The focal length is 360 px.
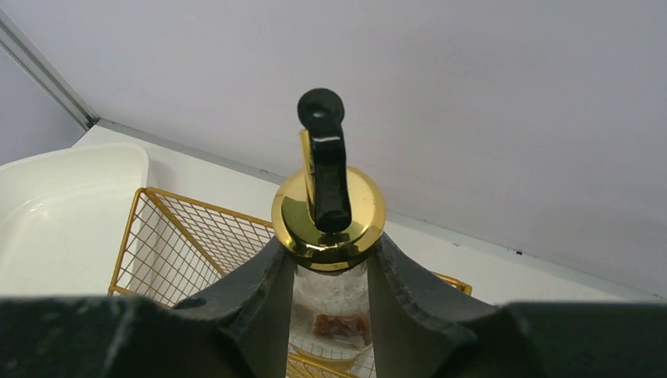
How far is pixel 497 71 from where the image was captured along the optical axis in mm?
292

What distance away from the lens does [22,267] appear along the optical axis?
1.729ft

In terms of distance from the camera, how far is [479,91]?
1.028 ft

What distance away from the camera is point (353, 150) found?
457 millimetres

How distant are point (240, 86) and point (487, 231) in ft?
1.224

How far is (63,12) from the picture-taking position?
47.9 cm

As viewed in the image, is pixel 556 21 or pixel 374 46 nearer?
pixel 556 21

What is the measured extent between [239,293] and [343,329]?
9.3 cm

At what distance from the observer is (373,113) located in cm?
39.0

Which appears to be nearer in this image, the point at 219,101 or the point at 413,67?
the point at 413,67

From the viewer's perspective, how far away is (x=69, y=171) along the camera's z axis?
0.569 meters

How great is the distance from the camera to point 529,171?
0.363m

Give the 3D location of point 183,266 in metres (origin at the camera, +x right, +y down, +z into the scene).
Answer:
(-0.212, 0.109, 0.506)

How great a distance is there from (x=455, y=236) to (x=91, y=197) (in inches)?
22.82

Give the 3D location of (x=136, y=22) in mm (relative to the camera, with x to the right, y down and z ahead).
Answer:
(-238, -202, 433)

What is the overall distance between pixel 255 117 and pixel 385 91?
0.677 ft

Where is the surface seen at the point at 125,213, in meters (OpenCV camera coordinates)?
(-0.330, 0.039, 0.566)

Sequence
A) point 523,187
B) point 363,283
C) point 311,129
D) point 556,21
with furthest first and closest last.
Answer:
1. point 523,187
2. point 556,21
3. point 363,283
4. point 311,129

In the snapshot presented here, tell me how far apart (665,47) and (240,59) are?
0.372 m

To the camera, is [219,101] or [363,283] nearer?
[363,283]

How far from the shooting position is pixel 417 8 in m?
0.279

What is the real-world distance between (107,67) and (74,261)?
29.5 centimetres

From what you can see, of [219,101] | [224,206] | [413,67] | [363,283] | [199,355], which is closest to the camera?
[199,355]
